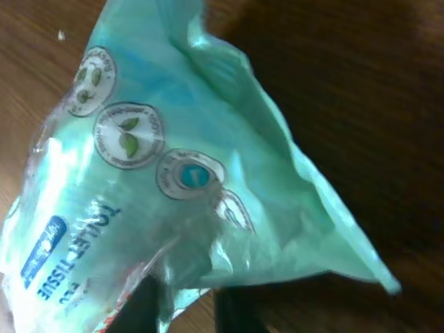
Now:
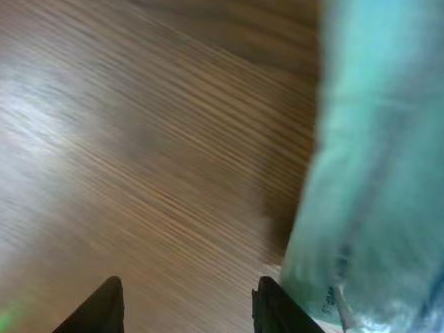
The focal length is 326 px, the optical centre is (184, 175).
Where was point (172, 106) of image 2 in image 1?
out of view
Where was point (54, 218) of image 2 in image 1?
out of view
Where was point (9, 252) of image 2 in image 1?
out of view
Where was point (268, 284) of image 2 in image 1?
on the gripper
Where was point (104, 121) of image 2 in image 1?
out of view
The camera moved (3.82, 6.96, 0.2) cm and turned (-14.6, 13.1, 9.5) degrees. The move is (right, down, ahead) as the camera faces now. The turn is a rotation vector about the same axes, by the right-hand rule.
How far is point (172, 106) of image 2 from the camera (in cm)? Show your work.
In image 1: out of view, so can't triangulate
Estimated depth ≈ 10.6 cm
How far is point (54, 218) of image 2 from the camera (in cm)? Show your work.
In image 1: out of view, so can't triangulate
Estimated depth ≈ 14.9 cm
